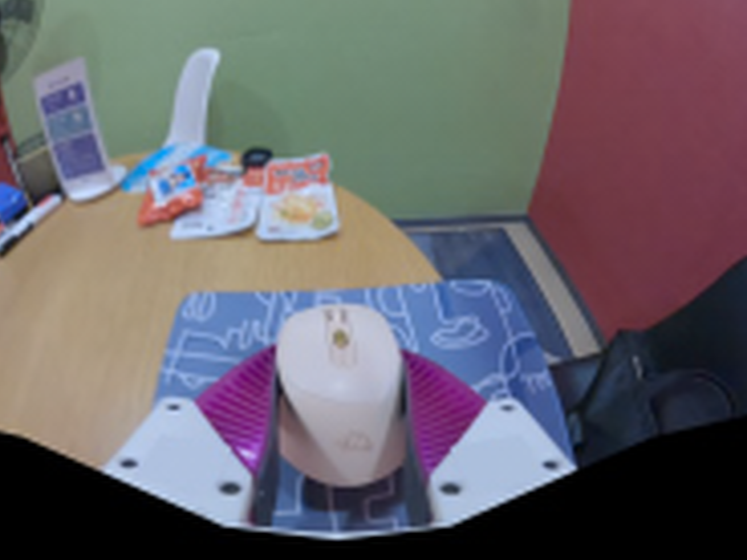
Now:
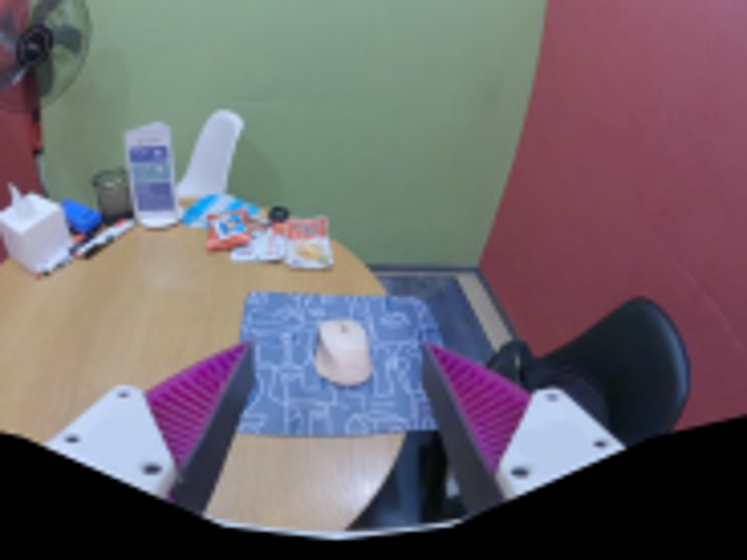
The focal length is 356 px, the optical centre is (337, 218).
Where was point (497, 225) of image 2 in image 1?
[547, 164]
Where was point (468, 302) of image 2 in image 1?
[521, 257]
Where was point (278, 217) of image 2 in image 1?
[254, 161]
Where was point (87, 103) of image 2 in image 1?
hidden
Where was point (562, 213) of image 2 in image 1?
[626, 145]
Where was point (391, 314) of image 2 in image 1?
[454, 321]
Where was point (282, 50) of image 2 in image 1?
out of view
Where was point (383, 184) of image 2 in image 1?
[411, 122]
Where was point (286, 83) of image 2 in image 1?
[277, 10]
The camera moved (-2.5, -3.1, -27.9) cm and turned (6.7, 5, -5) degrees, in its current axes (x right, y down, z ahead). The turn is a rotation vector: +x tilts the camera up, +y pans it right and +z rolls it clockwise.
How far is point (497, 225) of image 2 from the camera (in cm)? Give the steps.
In image 1: (547, 164)
Lens distortion: too large to triangulate
Estimated depth ≈ 171.3 cm
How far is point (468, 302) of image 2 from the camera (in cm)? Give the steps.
In image 1: (521, 257)
Lens distortion: too large to triangulate
Estimated depth ≈ 170.3 cm
